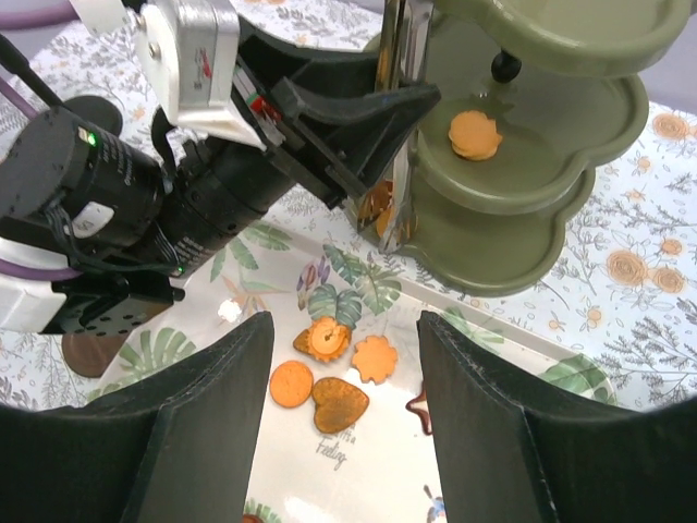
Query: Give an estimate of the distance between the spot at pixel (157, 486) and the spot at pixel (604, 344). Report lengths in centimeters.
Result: 44.7 cm
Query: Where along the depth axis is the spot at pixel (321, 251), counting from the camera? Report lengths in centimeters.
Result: 46.4 cm
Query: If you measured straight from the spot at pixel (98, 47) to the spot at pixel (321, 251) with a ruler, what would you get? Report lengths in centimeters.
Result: 50.3 cm
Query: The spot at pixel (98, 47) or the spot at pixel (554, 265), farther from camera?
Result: the spot at pixel (98, 47)
